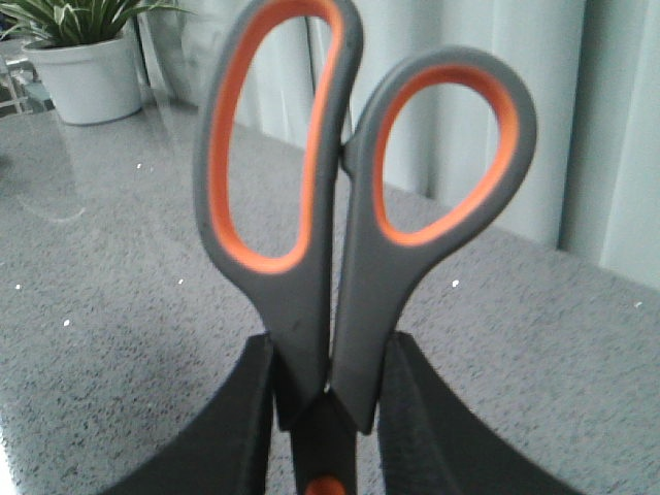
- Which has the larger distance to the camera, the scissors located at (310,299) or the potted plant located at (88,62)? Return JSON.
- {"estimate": "potted plant"}
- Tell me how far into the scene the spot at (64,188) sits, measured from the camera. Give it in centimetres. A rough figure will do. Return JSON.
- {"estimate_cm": 65}
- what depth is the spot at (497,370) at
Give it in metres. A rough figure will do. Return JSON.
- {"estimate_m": 0.34}
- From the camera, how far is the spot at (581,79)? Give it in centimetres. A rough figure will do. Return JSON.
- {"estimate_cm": 41}
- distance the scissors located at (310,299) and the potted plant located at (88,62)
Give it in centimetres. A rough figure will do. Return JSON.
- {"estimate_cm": 86}
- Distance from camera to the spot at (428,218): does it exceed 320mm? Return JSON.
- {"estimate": true}
